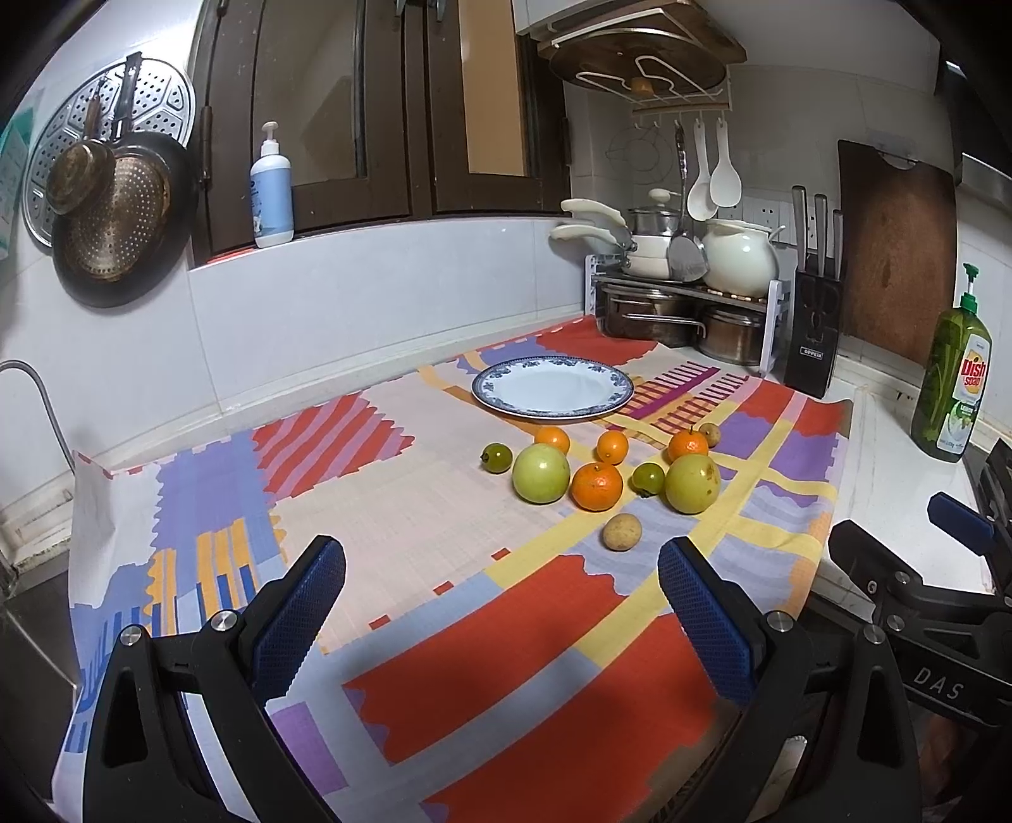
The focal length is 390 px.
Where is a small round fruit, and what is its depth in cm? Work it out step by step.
Pixel: (539, 470)
Opposite edges: (540, 444), (540, 503)
Apparent size = 503 − 444 = 59 px
Real size ≈ 4.9 cm
Depth = focal length × real size ÷ apparent size = 390 × 4.9 ÷ 59 = 32.4 cm
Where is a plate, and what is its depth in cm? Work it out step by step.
Pixel: (549, 387)
Opposite edges: (472, 387), (633, 387)
Apparent size = 633 − 472 = 161 px
Real size ≈ 22.0 cm
Depth = focal length × real size ÷ apparent size = 390 × 22.0 ÷ 161 = 53.3 cm
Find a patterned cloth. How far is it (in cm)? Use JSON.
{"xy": [493, 666], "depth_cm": 19.3}
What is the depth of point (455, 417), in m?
0.48
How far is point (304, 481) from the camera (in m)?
0.37
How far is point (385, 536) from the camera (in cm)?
29.6
